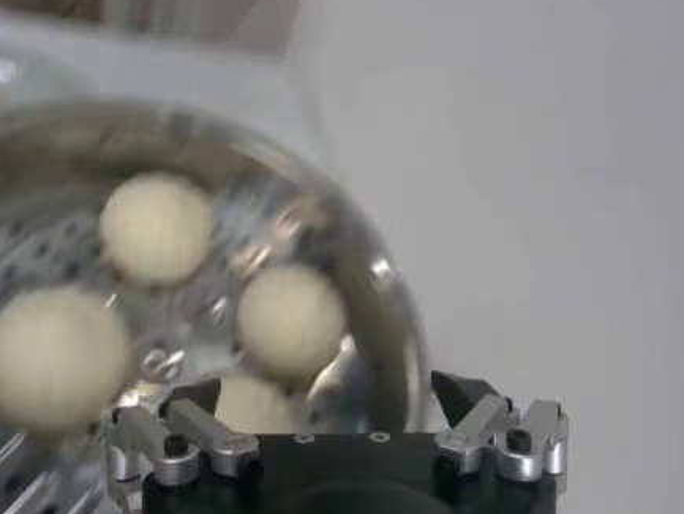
Pick the farther one: the baozi near (x=54, y=356) or the point at (x=616, y=429).
=> point at (x=616, y=429)
Find the depth of the point at (x=327, y=95). In cm, please. Leave out the unit.
=> 77.3
Estimate depth: the point at (x=27, y=211). In cm, please. Leave out the unit.
=> 32.9
is the point at (x=315, y=258) nearer to camera compared to the point at (x=201, y=105)
Answer yes or no.
=> Yes.
Which object, the point at (x=594, y=95) or the point at (x=504, y=476), has more distance to the camera?
=> point at (x=594, y=95)
If you stretched a string from the baozi near (x=54, y=356) straight to the point at (x=27, y=211), how long would it be, in cm? Leave out the unit.
=> 13.3
